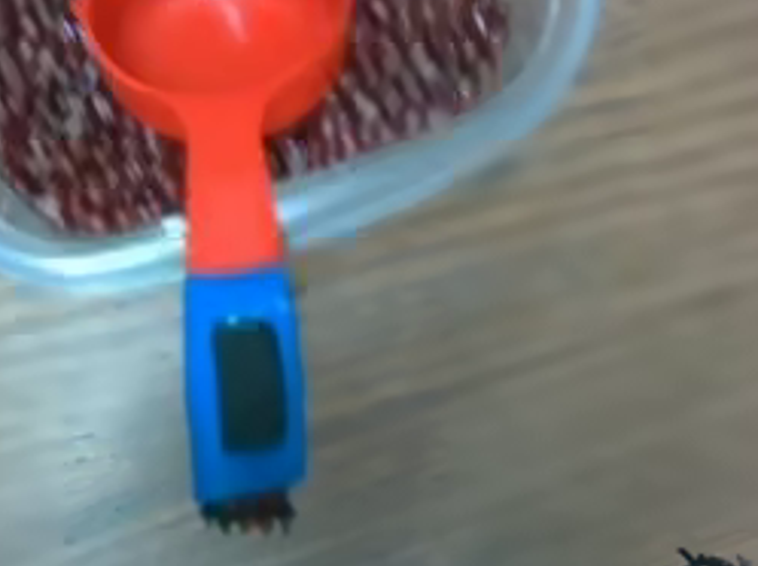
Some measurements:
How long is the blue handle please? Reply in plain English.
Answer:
About 0.04 metres, I think.
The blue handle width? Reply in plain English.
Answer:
About 0.02 metres, judging by the image.
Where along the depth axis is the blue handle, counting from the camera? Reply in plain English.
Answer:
It's about 0.20 metres away.
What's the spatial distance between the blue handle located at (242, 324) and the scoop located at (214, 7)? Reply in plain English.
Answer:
My estimate is 0.10 metres.
